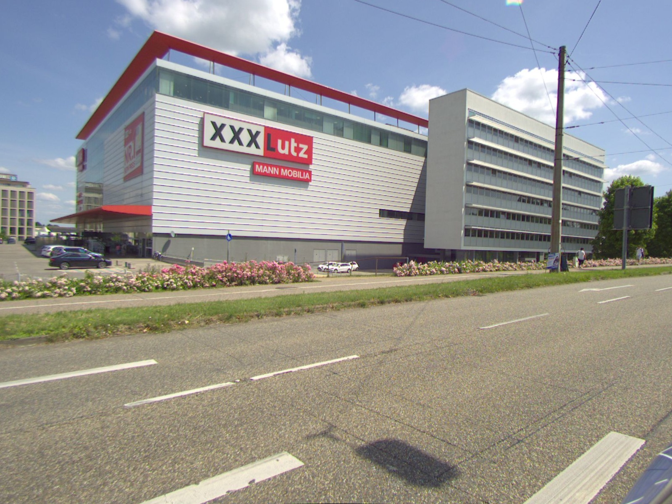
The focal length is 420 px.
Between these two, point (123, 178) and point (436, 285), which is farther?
point (123, 178)

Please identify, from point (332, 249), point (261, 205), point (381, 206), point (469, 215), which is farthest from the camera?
point (381, 206)

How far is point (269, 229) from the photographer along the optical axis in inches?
2494

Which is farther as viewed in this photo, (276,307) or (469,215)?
(469,215)

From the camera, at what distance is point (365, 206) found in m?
75.5

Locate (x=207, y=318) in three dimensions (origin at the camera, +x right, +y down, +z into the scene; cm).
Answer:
(-250, 125, 812)

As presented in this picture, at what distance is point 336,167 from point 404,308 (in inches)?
2463

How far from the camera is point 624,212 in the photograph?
93.4 feet

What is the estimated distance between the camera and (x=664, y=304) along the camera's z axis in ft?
36.3

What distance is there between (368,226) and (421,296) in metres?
64.2

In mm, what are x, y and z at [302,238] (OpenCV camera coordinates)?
(-5452, -2123, 67412)

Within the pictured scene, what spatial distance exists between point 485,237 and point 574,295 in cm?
5924

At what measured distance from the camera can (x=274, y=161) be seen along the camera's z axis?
63539mm

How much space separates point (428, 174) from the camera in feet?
234

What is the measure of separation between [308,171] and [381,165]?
17063 millimetres

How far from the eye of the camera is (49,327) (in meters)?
6.67

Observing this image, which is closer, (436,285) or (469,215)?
(436,285)

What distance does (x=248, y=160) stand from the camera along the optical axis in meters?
60.8

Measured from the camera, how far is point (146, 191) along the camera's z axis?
54.5 m

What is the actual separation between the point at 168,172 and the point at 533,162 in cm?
6503

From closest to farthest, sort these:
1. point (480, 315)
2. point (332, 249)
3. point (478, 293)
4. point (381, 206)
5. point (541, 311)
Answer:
point (480, 315) < point (541, 311) < point (478, 293) < point (332, 249) < point (381, 206)

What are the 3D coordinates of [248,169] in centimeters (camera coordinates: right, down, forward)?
(-1272, -1154, 6088)

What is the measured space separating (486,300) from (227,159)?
52667 mm
